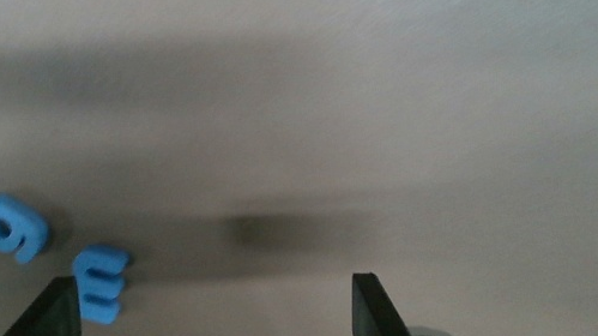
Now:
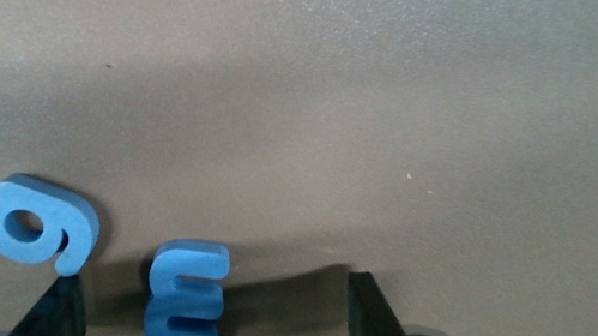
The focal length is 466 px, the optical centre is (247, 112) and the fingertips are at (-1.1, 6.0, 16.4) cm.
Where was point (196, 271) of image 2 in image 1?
[102, 267]
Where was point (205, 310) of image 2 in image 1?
[108, 292]
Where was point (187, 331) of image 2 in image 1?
[97, 304]
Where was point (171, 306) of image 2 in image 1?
[86, 286]
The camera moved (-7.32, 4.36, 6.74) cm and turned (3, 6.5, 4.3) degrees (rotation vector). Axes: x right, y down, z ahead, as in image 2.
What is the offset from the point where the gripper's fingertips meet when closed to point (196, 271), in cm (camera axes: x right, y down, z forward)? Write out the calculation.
Same point in image 1: (102, 267)
Lens distortion: small
Without the rotation = (102, 267) rotated by (-3, -6.5, -4.3) degrees = (52, 315)
Disparity in x = 52 - 196 = -144 px
Pixels from centre = 52 - 247 = -195 px
Depth = (focal length * move right - pixels from centre * move ahead) / disparity = (466 * (-7.32) - (-195) * 6.74) / (-144) = (-3411.12 - (-1314.3)) / (-144) = -2096.82 / (-144) = 14.6 cm
Right of the camera = (x - centre x) * depth / focal length = (196 - 247) * 14.6 / 466 = -1.6 cm
Down from the camera = (y - centre y) * depth / focal length = (271 - 112) * 14.6 / 466 = 5.0 cm
Offset = (right, down, depth) - fingertips = (-1.6, 5.0, 14.6) - (-1.1, 6.0, 16.4) = (-0.5, -1.0, -1.8) cm
Would the fingertips close on that exact spot? maybe
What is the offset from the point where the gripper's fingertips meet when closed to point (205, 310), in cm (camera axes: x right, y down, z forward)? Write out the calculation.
Same point in image 1: (108, 292)
Lens distortion: small
Without the rotation = (108, 292) rotated by (-3, -6.5, -4.3) degrees = (60, 341)
Disparity in x = 60 - 205 = -145 px
Pixels from centre = 60 - 247 = -187 px
Depth = (focal length * move right - pixels from centre * move ahead) / disparity = (466 * (-7.32) - (-187) * 6.74) / (-145) = (-3411.12 - (-1260.38)) / (-145) = -2150.74 / (-145) = 14.8 cm
Right of the camera = (x - centre x) * depth / focal length = (205 - 247) * 14.8 / 466 = -1.3 cm
Down from the camera = (y - centre y) * depth / focal length = (310 - 112) * 14.8 / 466 = 6.3 cm
Offset = (right, down, depth) - fingertips = (-1.3, 6.3, 14.8) - (-1.1, 6.0, 16.4) = (-0.2, 0.3, -1.6) cm
Would the fingertips close on that exact spot? yes
